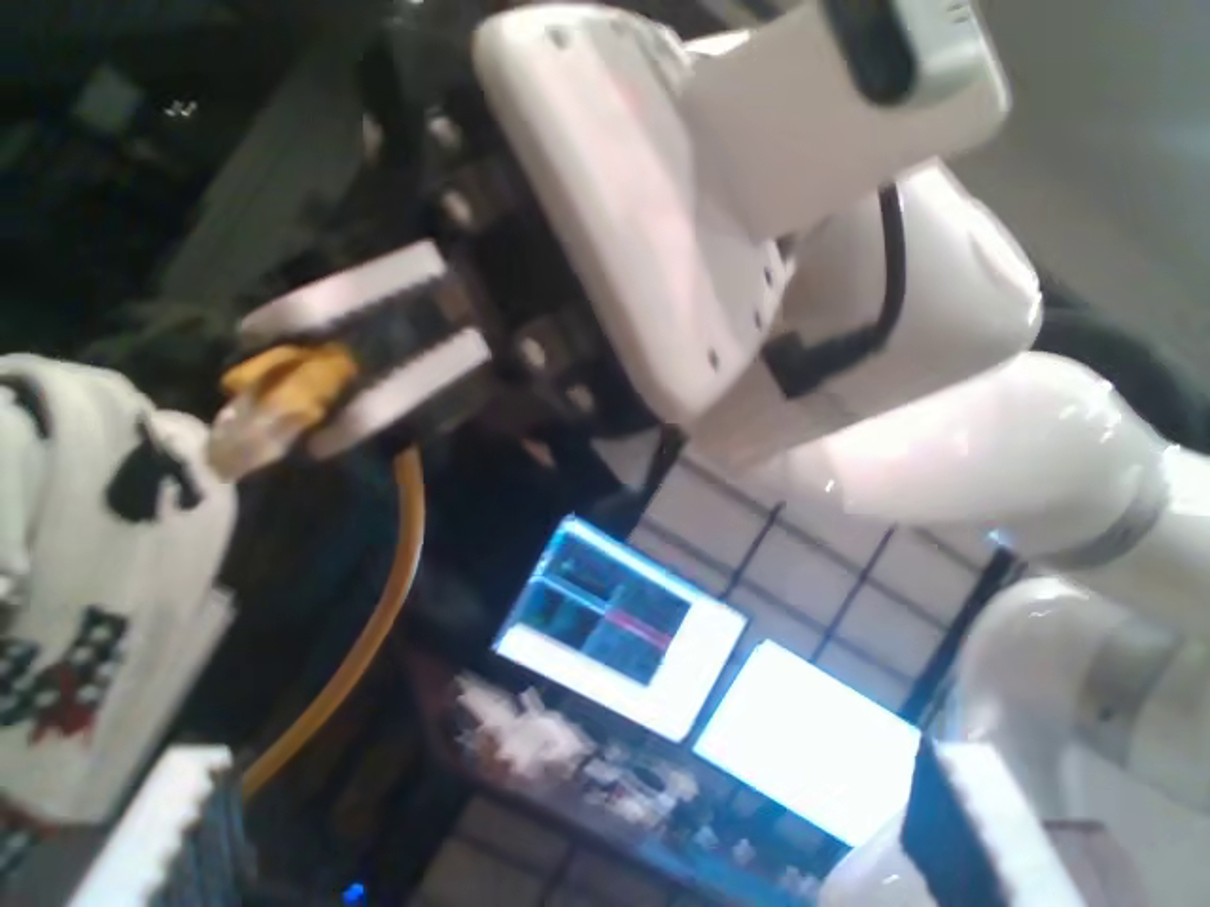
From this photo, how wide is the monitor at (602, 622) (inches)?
I'd estimate 12.2 inches.
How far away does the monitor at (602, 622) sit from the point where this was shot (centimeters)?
235.2 centimeters.
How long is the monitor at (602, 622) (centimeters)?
I'd say 44.3 centimeters.
